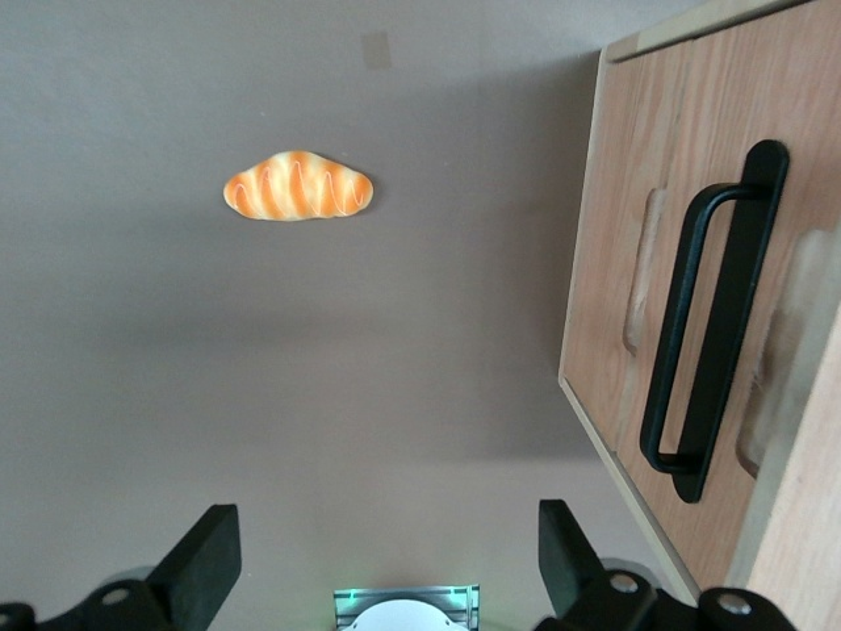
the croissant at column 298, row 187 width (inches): 2.5
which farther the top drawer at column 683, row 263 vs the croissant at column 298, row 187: croissant
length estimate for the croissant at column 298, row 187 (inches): 5.3
